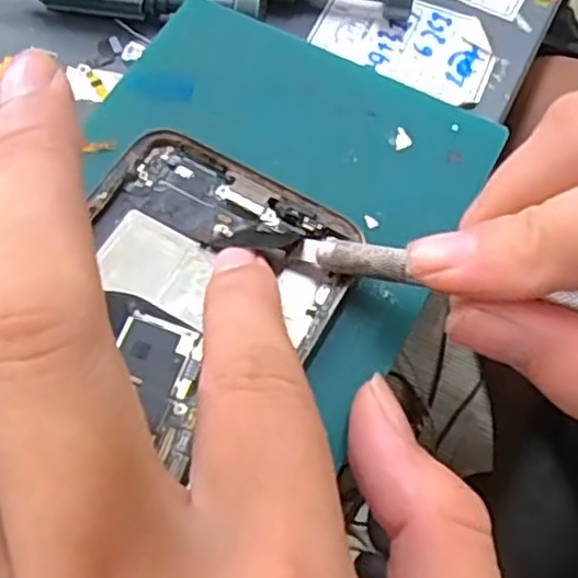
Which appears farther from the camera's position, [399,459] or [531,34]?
[531,34]

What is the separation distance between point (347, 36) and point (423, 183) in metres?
0.072

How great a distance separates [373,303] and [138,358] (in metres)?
0.059

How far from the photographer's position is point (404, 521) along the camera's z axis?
14.8cm

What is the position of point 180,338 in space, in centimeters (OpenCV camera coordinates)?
(-2.6, 1.2, 17.7)

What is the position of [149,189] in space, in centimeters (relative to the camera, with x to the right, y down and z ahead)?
(-3.7, -2.7, 19.5)

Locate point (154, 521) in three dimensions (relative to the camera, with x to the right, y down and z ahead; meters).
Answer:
(-0.020, 0.034, 0.108)

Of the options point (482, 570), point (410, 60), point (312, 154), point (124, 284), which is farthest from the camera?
point (410, 60)

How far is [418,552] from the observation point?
0.146m

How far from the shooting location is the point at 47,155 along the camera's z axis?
11.7cm

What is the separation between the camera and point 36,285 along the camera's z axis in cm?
10.4

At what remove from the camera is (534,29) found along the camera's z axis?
244 millimetres

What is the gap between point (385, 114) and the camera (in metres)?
0.210

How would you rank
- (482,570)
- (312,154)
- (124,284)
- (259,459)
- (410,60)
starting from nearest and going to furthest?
(259,459), (482,570), (124,284), (312,154), (410,60)

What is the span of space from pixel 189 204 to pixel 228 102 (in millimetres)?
37

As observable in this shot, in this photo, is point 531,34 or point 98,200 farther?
point 531,34

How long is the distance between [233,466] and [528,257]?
7.1 cm

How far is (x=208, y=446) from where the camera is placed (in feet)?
0.420

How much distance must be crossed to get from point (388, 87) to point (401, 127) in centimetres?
1.7

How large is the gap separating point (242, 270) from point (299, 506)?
0.065 metres

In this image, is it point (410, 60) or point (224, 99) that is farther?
point (410, 60)

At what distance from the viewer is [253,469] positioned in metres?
0.121

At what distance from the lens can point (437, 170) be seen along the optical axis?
0.666 feet
